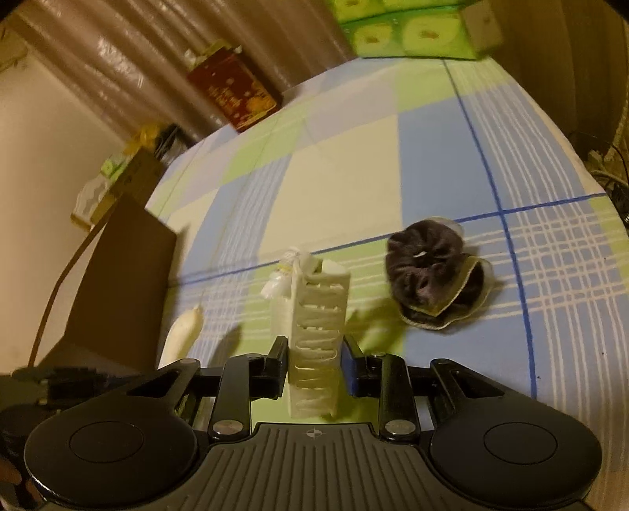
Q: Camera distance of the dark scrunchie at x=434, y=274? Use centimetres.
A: Estimated at 15 cm.
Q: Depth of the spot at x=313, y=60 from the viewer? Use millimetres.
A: Approximately 1250 mm.
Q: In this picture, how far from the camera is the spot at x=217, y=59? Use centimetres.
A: It's roughly 41 cm from the lens.
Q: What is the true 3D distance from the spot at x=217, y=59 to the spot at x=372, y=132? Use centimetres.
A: That's roughly 34 cm.
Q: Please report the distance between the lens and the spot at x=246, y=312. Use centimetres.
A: 27 cm, roughly.
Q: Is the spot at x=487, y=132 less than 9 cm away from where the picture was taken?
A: nope
